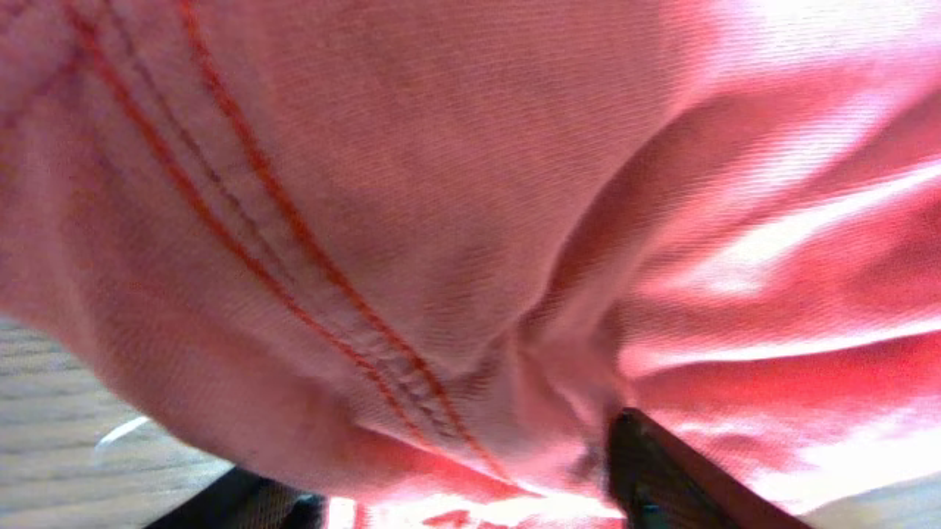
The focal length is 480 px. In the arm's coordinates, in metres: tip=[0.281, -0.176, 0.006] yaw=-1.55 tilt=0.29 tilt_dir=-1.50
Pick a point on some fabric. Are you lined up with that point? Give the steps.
Fabric: pixel (413, 228)
Where the gripper would land: (468, 434)
Offset right in the picture ≈ -0.009 m
Offset up in the picture ≈ 0.045 m
Picture right, in the arm's axes = (cos(yaw), sin(yaw)) = (cos(-1.55), sin(-1.55)) = (0.021, -1.000)
Picture up, in the arm's axes = (-sin(yaw), cos(yaw)) = (1.000, 0.021)
Move = offset right * picture right + offset up * picture up = -0.009 * (0.021, -1.000) + 0.045 * (1.000, 0.021) = (0.045, 0.010) m
Target = tip + move = (0.281, -0.176) + (0.045, 0.010) = (0.326, -0.166) m
Length of the move = sqrt(0.045^2 + 0.010^2) = 0.046 m
Lined up (within 0.02 m)? 0.046 >= 0.02, so no
